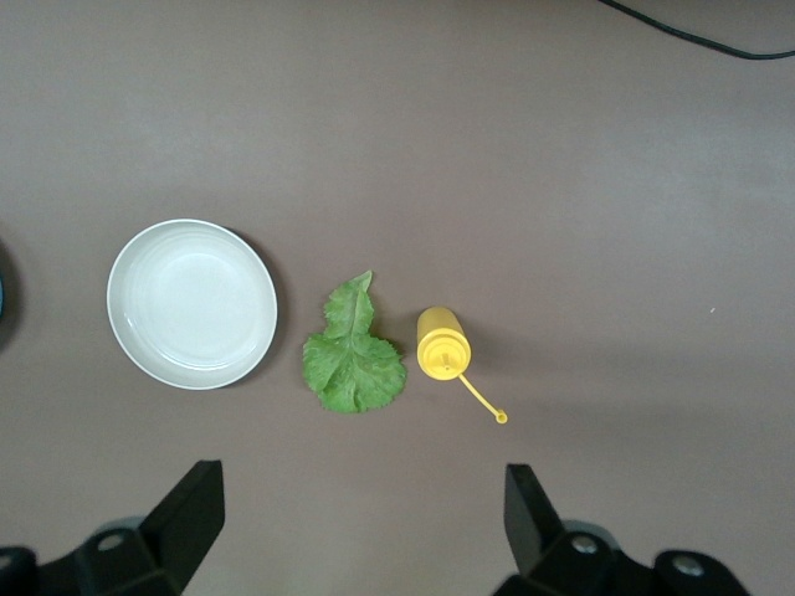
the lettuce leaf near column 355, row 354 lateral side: left
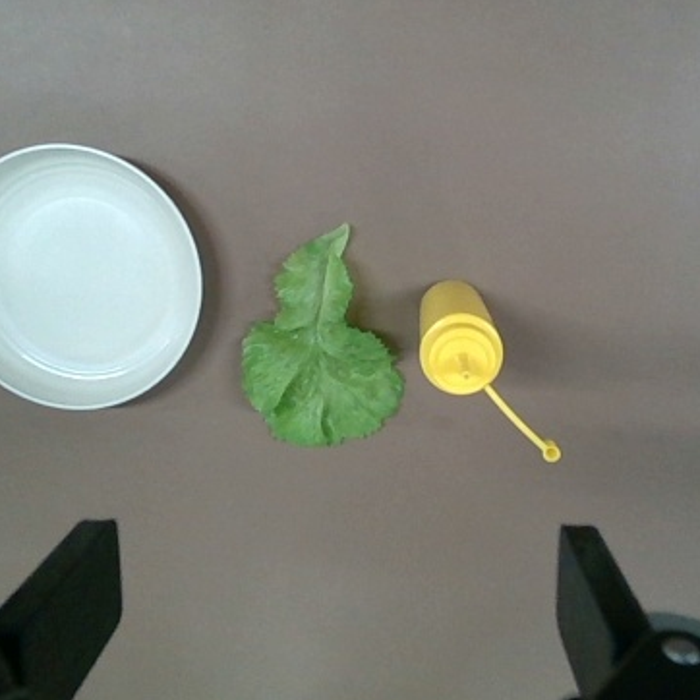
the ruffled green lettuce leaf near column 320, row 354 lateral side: left
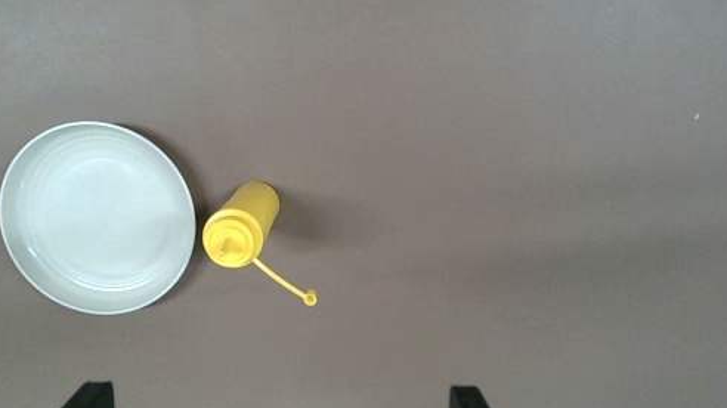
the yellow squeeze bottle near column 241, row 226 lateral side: left
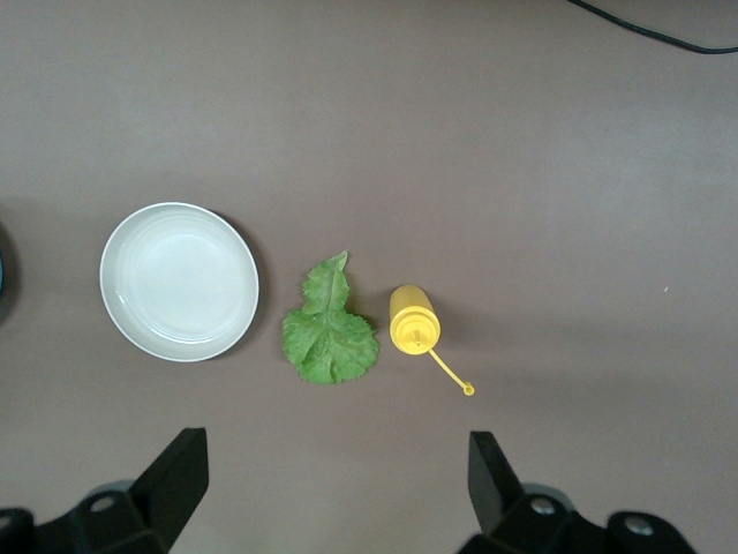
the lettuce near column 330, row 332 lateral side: left
